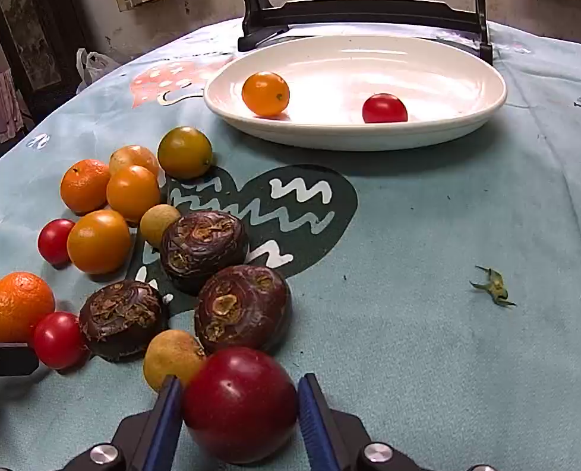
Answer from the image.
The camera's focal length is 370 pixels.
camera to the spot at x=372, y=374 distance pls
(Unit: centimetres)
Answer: 12.9 centimetres
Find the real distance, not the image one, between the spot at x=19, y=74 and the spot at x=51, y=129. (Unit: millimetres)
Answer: 1633 millimetres
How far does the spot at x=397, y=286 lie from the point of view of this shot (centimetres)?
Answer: 15.7 centimetres
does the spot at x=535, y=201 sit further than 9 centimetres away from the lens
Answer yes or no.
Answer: yes
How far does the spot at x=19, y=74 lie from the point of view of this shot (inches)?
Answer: 55.5 inches
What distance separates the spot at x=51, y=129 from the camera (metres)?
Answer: 0.417 metres
